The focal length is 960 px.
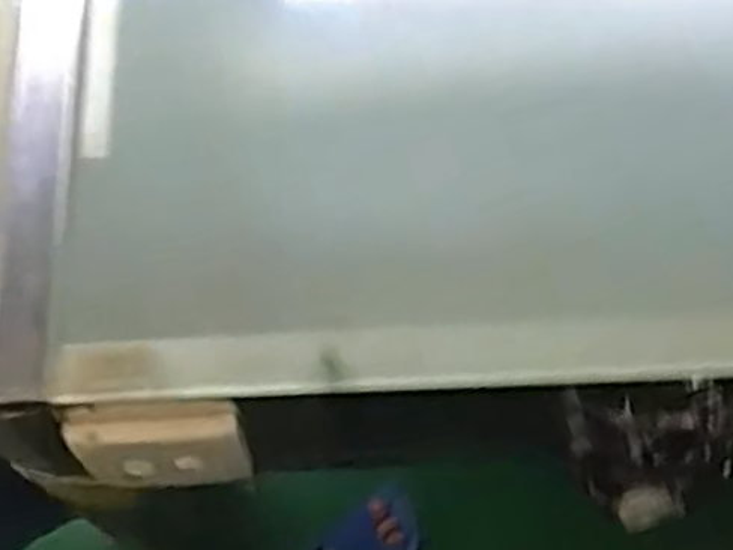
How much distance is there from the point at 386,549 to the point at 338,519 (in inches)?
2.79

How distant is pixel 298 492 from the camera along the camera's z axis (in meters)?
1.11

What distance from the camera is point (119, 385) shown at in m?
0.45

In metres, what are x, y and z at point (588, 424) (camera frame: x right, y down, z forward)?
(0.116, 0.078, 0.507)

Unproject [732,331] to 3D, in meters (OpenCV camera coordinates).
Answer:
(0.175, 0.027, 0.466)

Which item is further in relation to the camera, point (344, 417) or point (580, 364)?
point (344, 417)

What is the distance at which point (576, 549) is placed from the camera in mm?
1071

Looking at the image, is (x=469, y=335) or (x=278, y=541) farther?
(x=278, y=541)

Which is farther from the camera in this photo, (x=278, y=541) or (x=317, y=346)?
(x=278, y=541)

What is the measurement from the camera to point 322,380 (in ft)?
1.51

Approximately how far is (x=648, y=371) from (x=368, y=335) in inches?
5.28

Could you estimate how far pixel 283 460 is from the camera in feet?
1.87

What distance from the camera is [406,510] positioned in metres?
1.16

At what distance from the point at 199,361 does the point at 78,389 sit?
57mm

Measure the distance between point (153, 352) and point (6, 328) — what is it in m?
0.07

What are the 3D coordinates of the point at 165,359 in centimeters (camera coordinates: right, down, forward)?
(-9.6, 4.1, 45.9)

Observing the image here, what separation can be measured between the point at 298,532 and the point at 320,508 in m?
0.04

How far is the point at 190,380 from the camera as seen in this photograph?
17.94 inches

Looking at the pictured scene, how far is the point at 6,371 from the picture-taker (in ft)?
1.51

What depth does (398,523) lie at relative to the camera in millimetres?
1148

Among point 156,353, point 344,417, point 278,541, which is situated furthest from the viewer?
point 278,541

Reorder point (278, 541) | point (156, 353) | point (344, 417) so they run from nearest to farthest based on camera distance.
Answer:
1. point (156, 353)
2. point (344, 417)
3. point (278, 541)

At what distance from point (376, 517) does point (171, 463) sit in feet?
2.19
